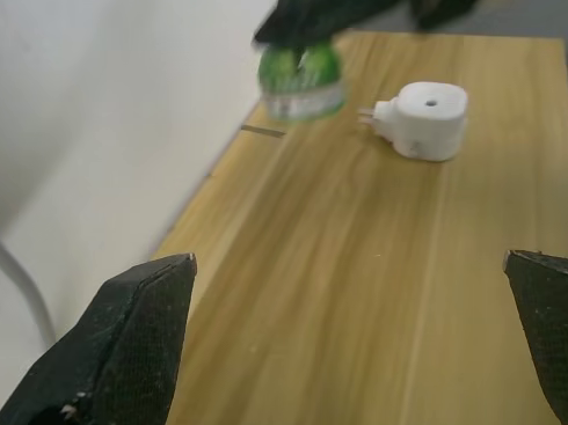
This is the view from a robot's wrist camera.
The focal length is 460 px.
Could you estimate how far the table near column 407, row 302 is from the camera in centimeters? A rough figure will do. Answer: 27 cm.
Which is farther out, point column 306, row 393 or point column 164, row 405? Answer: Point column 306, row 393.
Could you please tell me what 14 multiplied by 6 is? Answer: 14 multiplied by 6 is 84.
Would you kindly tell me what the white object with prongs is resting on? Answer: The white object with prongs is resting on the wooden surface.
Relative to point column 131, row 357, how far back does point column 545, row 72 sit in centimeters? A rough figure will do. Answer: 37 cm.
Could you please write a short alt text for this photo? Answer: A slightly blurry view of a wooden surface with a white plug-like object on it and a green and white item held by a dark gripper or hand.
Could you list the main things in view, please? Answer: Wooden surface, white plug-like object, green and white item, dark gripper parts, pale wall-like surface, grey cable
